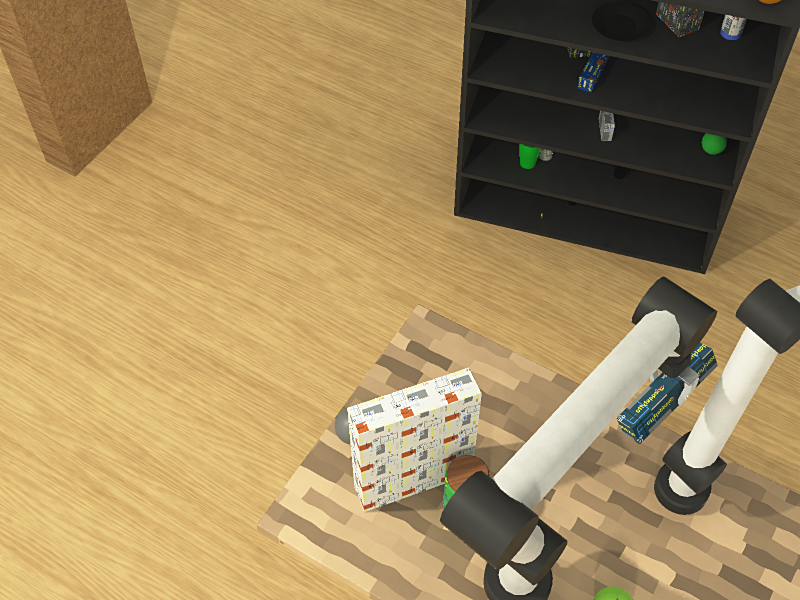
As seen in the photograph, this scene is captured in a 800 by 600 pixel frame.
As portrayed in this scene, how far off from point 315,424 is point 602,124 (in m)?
1.15

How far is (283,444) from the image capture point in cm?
292.5

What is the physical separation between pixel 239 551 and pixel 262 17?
2.03 metres

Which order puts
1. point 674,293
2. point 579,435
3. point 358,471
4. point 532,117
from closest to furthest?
point 579,435
point 674,293
point 358,471
point 532,117

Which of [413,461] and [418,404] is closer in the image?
[418,404]

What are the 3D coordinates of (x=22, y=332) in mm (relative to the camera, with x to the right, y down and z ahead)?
(-1095, 94, 3136)

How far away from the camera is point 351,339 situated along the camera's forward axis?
3.12 m

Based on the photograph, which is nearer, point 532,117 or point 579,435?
point 579,435

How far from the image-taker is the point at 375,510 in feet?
6.12

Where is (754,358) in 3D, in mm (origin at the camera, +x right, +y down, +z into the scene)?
(495, 82, 1510)

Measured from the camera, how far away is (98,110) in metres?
3.43

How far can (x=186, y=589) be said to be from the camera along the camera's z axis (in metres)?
2.70

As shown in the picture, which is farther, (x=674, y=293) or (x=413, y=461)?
(x=413, y=461)

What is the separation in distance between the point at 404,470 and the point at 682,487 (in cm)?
47.0

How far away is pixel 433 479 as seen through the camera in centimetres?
186.0

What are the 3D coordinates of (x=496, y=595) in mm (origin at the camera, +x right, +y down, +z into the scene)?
(155, 476, 1742)

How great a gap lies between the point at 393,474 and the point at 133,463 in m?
1.32

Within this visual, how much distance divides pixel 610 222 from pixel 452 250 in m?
0.50

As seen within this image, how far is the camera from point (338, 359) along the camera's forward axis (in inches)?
121.22

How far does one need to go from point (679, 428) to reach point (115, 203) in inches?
72.61

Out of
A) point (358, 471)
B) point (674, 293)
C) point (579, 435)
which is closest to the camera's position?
point (579, 435)

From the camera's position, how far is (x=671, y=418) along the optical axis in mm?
2966

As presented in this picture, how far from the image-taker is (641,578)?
70.61 inches
